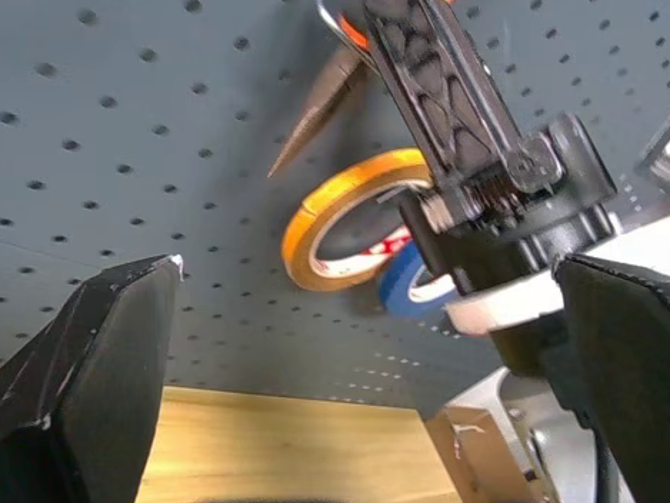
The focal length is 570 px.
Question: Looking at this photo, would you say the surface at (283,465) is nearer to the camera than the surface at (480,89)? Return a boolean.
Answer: false

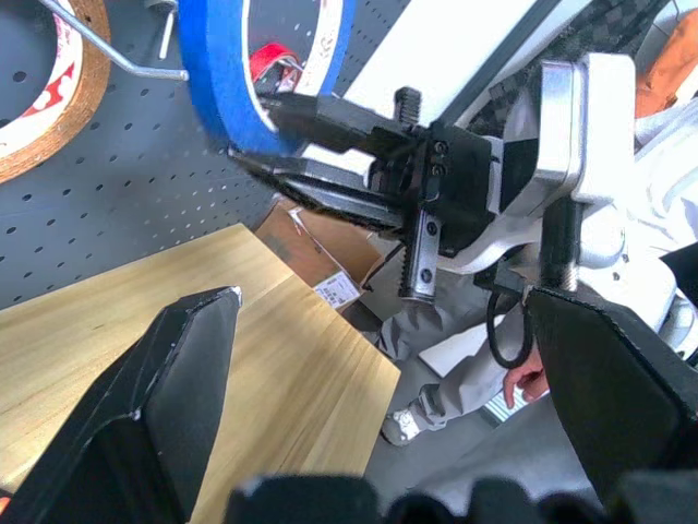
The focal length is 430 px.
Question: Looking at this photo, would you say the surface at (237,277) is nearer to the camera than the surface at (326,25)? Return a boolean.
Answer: false

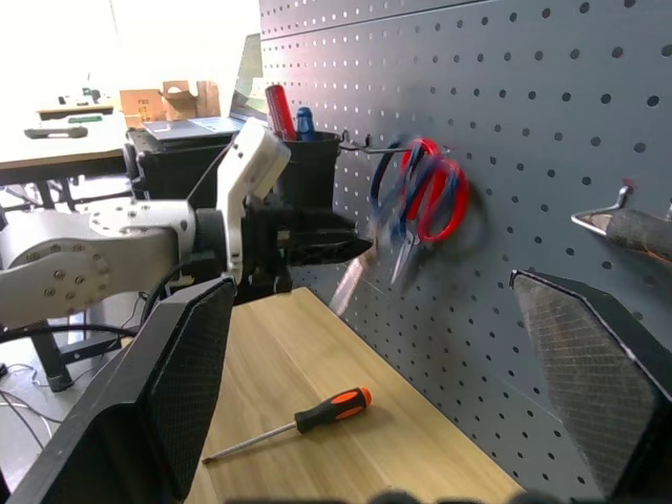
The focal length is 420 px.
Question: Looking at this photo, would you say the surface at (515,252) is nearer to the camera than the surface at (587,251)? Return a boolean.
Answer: false

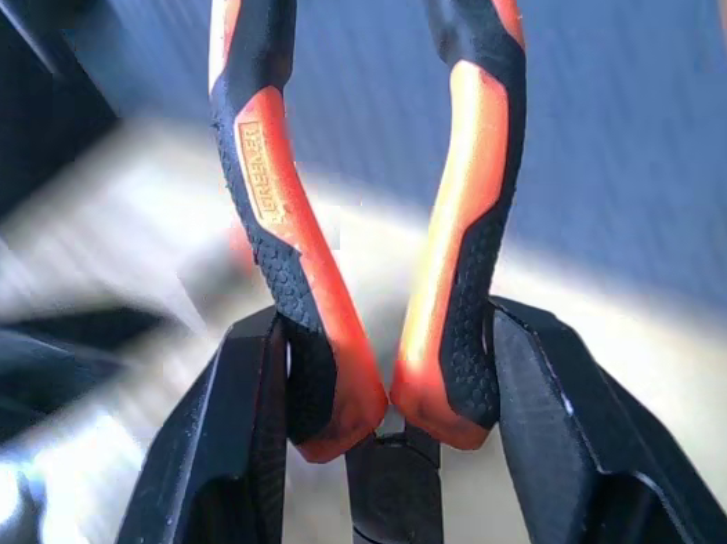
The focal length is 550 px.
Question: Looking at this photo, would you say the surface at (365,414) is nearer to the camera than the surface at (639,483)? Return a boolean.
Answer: false

